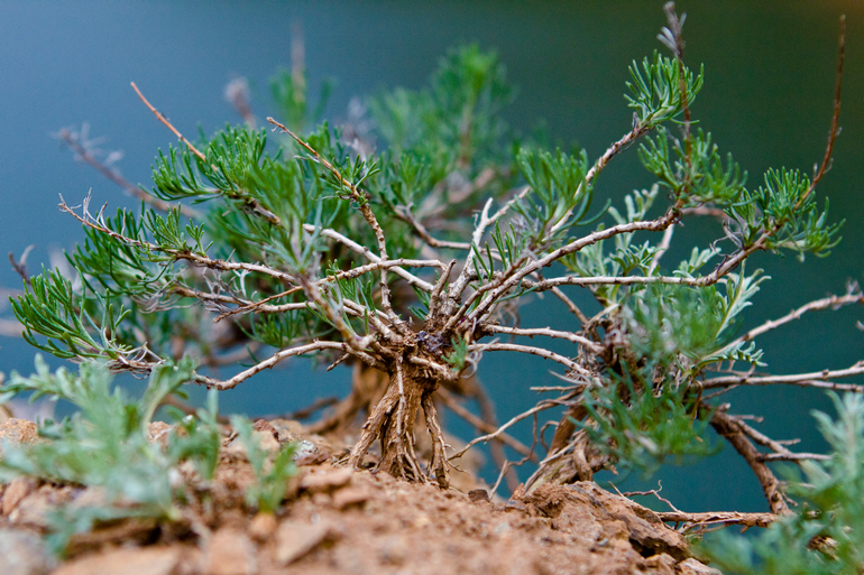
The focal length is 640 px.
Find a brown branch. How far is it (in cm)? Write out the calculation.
Position in the image: (167, 250)
Edge pixels: (60, 210), (295, 281)
Apparent size = sqrt((295 - 60)**2 + (281 - 210)**2) = 245 px
Physical size ~ 9.3 cm
Distance = focal length * physical size / apparent size = 640 * 9.3 / 245 = 24.3 cm
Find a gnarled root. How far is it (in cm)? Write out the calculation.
Position in the image: (402, 429)
Edge pixels: (400, 363), (406, 479)
Apparent size = sqrt((406 - 400)**2 + (479 - 363)**2) = 116 px
Physical size ~ 4.4 cm
Distance = focal length * physical size / apparent size = 640 * 4.4 / 116 = 24.3 cm
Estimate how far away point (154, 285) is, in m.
0.27
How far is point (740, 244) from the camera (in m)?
0.22
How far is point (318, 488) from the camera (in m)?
0.18
